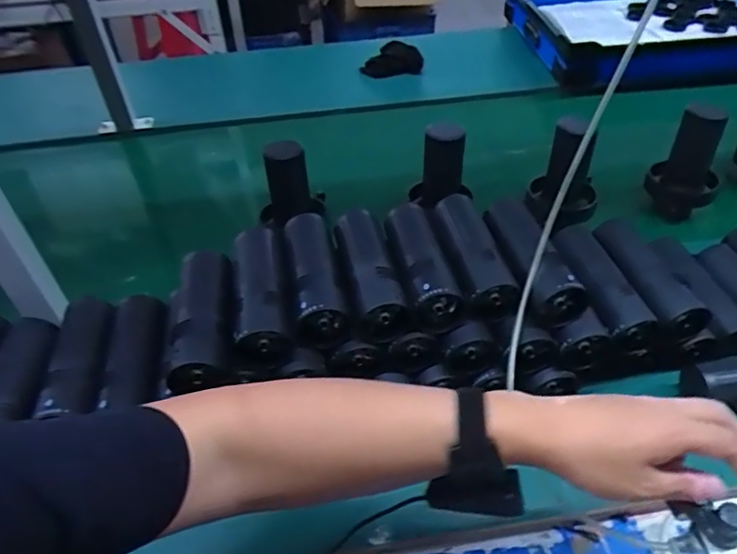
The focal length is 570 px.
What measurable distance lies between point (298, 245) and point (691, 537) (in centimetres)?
44.2

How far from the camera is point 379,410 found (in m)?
0.40

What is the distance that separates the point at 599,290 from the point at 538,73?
786 millimetres

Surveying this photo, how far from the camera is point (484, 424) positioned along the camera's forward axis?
1.300 ft

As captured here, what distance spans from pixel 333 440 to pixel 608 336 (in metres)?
0.34

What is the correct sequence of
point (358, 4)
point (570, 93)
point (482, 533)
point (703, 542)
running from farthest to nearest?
point (358, 4), point (570, 93), point (482, 533), point (703, 542)

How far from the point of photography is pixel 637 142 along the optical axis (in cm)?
117.3

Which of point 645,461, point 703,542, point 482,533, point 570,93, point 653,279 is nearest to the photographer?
point 645,461

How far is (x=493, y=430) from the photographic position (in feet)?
1.29

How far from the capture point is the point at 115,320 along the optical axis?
25.05 inches

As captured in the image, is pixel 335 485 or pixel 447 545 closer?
pixel 335 485

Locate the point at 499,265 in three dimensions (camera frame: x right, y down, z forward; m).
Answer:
(0.135, -0.012, 0.586)

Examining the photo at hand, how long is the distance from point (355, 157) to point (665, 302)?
30.72 inches

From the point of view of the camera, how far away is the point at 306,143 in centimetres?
120.7

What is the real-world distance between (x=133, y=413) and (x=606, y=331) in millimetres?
460

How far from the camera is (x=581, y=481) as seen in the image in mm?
386

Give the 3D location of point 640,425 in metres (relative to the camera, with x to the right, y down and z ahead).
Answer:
(0.184, 0.100, 0.383)

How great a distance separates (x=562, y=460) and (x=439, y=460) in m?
0.08

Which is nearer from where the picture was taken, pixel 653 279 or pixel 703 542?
pixel 703 542

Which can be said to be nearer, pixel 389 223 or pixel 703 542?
pixel 703 542

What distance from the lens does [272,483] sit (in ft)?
1.28

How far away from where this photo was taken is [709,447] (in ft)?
1.25

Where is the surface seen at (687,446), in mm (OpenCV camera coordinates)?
(212, 112, 376)
